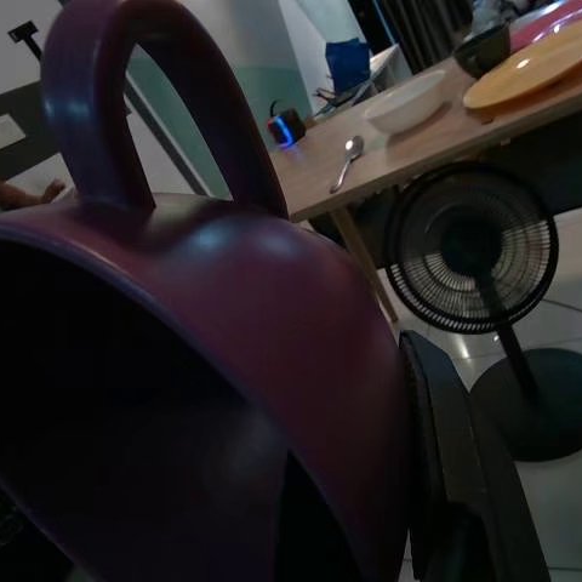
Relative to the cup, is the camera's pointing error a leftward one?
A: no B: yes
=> B
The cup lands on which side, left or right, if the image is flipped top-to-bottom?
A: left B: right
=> B
